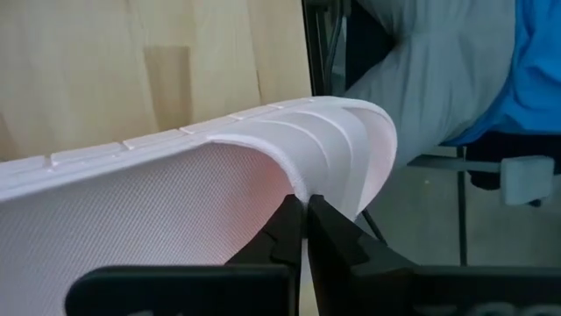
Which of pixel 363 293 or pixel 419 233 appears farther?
pixel 419 233

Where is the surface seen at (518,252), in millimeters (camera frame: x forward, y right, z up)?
(1965, 1651, -642)

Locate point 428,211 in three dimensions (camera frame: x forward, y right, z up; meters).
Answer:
(1.519, 0.783, -0.272)

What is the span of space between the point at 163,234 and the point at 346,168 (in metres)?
0.100

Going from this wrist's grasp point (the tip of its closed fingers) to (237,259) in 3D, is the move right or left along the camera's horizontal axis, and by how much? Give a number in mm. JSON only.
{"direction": "left", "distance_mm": 20}

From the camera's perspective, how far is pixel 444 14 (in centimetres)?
54.1

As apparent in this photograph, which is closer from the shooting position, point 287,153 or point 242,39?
point 287,153

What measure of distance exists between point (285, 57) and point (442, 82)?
42.9cm

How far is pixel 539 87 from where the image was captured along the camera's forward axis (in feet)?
1.774

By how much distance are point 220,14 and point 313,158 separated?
0.174 metres

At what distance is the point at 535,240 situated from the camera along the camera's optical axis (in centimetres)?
205.1

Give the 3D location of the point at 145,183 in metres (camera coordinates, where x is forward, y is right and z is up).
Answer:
(0.134, -0.065, -0.011)

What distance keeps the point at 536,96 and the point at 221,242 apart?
0.682 metres

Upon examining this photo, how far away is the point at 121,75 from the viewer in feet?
0.669

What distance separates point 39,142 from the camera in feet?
0.612

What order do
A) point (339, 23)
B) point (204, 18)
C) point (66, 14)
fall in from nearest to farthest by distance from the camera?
point (66, 14), point (204, 18), point (339, 23)

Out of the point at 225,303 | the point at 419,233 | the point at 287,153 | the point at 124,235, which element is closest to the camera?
the point at 225,303

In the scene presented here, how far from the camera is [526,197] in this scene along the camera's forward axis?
22.42 inches

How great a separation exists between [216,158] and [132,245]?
2.39 inches

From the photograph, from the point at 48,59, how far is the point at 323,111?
0.182 metres

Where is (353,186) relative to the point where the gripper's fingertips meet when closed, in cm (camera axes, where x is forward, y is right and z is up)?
(4.4, 2.8, 0.5)

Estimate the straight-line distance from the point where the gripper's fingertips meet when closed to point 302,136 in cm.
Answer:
3.5

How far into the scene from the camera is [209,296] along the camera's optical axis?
3.5 centimetres

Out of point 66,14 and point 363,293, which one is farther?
point 66,14

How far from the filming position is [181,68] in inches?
8.72

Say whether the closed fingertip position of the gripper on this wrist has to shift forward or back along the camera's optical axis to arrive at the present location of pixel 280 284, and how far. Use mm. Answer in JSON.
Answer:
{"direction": "back", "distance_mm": 74}

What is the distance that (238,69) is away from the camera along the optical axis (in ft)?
0.794
